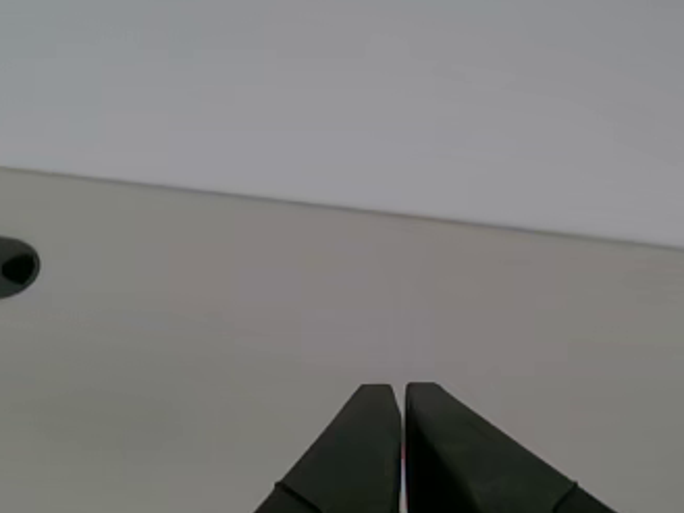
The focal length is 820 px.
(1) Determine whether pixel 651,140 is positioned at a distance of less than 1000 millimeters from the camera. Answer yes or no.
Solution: Yes.
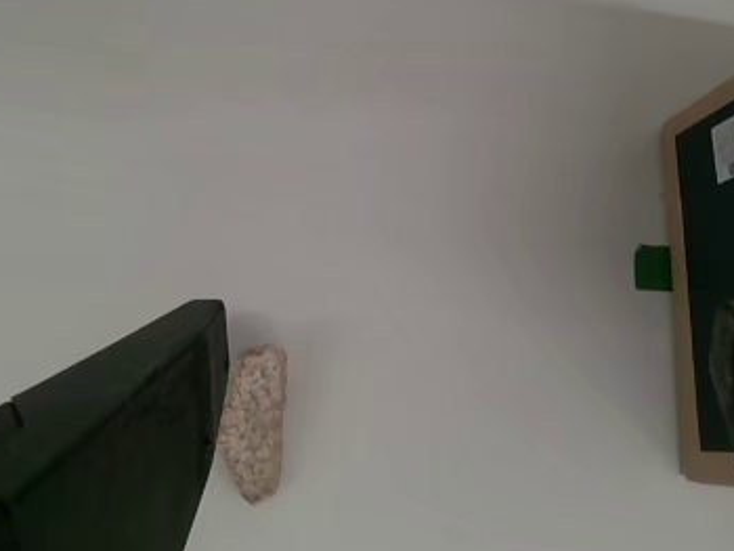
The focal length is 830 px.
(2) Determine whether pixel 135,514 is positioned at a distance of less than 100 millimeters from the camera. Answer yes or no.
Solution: Yes.
